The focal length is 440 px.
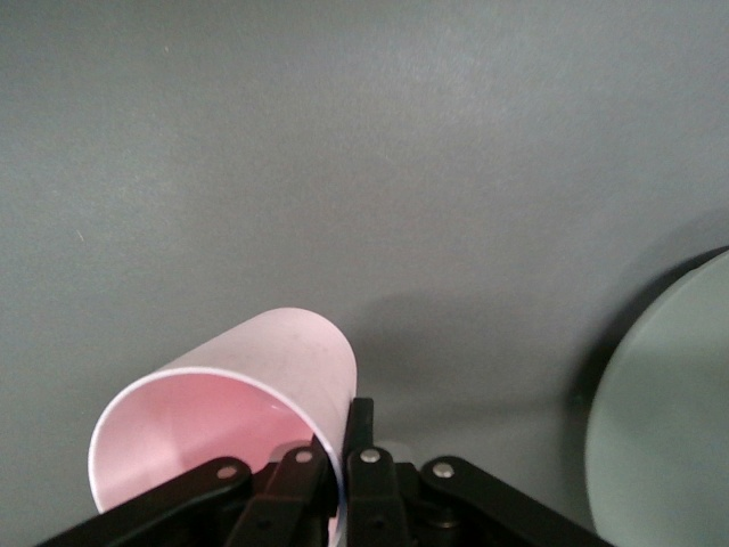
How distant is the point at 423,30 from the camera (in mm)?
237

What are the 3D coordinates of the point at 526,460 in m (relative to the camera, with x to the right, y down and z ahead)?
(0.096, 0.111, 0.263)

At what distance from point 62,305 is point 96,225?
5.4cm

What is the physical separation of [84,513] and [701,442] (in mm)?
347

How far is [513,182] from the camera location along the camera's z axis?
245 millimetres

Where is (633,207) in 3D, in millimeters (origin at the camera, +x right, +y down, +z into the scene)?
(149, -38, 245)

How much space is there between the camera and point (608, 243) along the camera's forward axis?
24.7 centimetres

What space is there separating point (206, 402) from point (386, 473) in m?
0.09

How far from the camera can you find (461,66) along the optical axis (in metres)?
0.24

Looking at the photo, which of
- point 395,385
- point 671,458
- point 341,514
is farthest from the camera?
point 395,385

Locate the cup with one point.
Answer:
(245, 389)

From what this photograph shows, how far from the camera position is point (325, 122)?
0.24 metres

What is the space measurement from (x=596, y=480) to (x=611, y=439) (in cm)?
2.8

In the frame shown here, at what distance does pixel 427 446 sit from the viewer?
264 millimetres

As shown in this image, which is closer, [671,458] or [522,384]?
[671,458]

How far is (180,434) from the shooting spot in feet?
0.53

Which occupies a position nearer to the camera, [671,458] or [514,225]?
[671,458]

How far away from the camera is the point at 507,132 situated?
242mm
